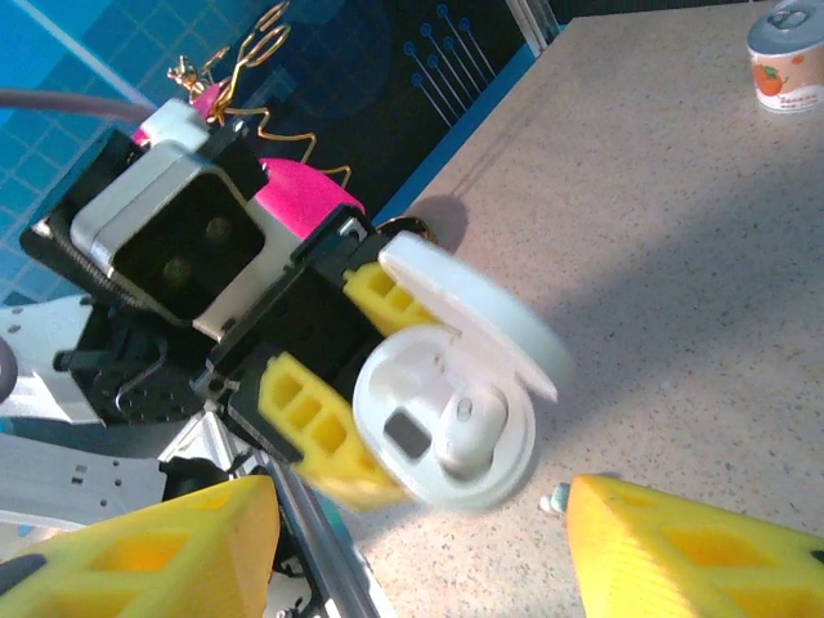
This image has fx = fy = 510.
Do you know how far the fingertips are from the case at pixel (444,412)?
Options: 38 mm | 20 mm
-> 38 mm
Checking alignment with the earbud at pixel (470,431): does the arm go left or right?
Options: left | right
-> right
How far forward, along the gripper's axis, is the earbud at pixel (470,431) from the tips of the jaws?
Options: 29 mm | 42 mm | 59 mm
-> 29 mm
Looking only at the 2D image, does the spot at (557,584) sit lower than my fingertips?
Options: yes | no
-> yes
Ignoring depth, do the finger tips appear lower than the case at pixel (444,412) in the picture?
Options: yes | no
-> yes
